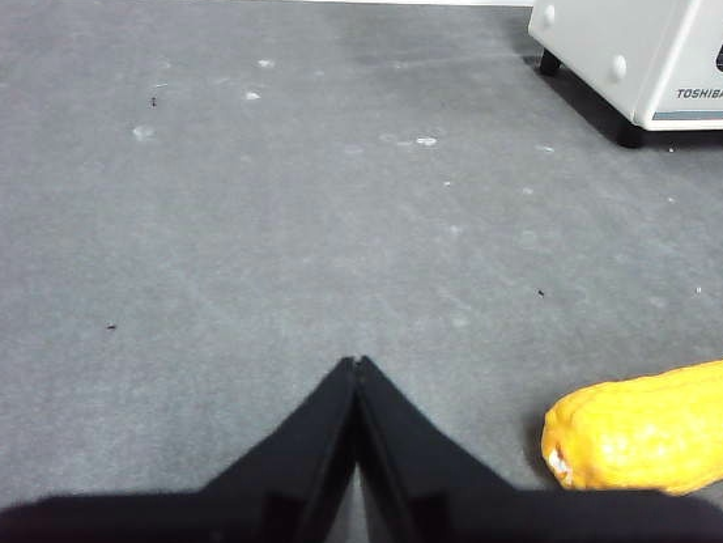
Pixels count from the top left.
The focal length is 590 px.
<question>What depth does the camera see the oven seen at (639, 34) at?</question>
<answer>42.2cm</answer>
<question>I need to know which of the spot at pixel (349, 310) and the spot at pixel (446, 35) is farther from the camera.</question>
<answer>the spot at pixel (446, 35)</answer>
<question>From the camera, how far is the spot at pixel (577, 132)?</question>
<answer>47.9cm</answer>
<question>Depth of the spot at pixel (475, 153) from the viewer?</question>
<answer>43.9cm</answer>
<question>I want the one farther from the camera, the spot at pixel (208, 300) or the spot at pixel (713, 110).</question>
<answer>the spot at pixel (713, 110)</answer>
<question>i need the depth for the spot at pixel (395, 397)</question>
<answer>10.9cm</answer>
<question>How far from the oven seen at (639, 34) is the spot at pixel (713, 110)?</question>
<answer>7.9cm</answer>
